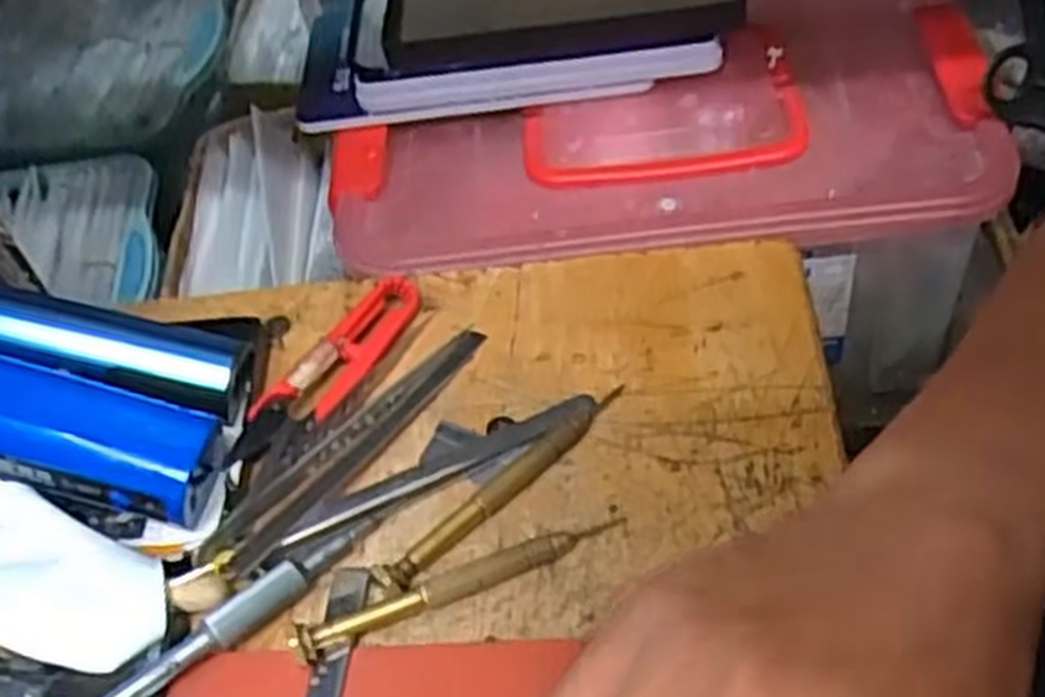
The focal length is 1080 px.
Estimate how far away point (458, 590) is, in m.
0.334
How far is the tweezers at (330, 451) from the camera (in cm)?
37.4
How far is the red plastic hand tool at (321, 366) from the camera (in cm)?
39.5
